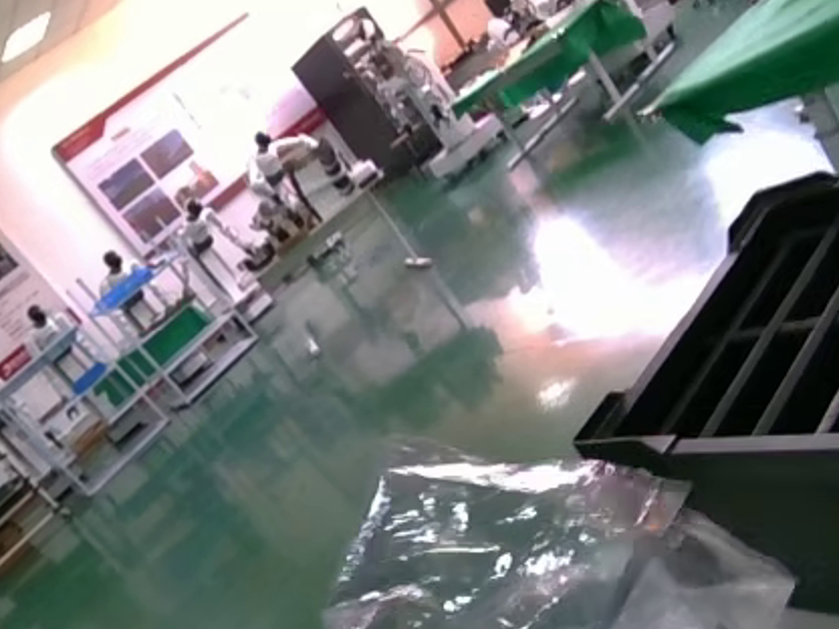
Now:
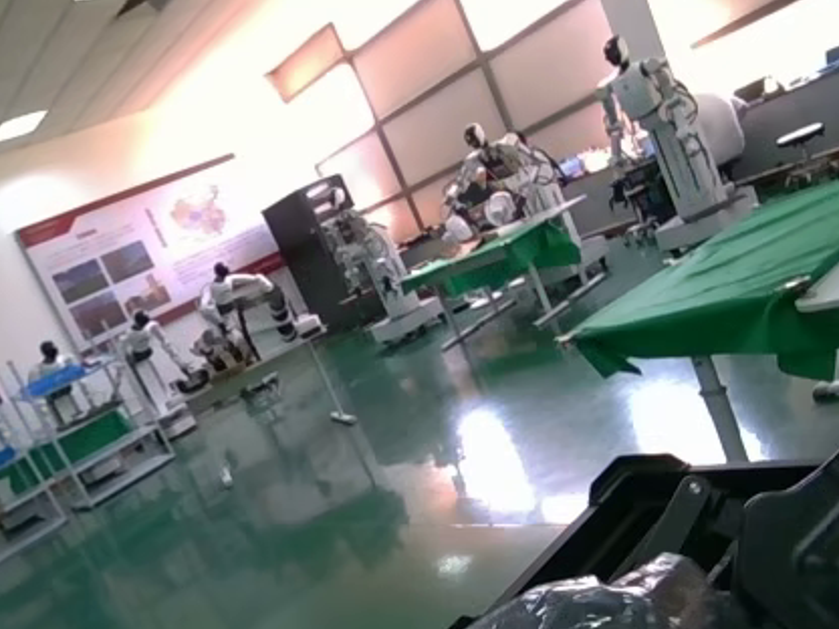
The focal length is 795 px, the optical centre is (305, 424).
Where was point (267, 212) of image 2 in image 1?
[296, 67]
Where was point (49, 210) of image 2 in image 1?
[78, 119]
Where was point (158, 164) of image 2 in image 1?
[173, 42]
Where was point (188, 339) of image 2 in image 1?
[245, 217]
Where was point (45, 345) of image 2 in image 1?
[108, 256]
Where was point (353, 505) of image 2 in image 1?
[444, 348]
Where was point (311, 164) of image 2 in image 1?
[331, 3]
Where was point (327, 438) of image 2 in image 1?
[405, 288]
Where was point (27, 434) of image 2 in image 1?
[112, 347]
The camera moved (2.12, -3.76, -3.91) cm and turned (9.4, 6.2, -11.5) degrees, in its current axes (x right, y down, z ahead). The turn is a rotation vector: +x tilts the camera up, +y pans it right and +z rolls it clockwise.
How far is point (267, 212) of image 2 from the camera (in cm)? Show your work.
Match in image 1: (296, 67)
Lens distortion: small
Corrected for the turn = (296, 67) rotated by (-9.4, -6.2, 11.5) degrees = (268, 209)
Shift in y = 209 - 212 = -3 px, too small to triangulate
Depth: about 787.0 cm
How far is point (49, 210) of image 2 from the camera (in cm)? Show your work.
Match in image 1: (78, 119)
Lens distortion: small
Corrected for the turn = (78, 119) rotated by (-9.4, -6.2, 11.5) degrees = (49, 207)
Shift in y = 207 - 210 = -3 px, too small to triangulate
Depth: about 725.1 cm
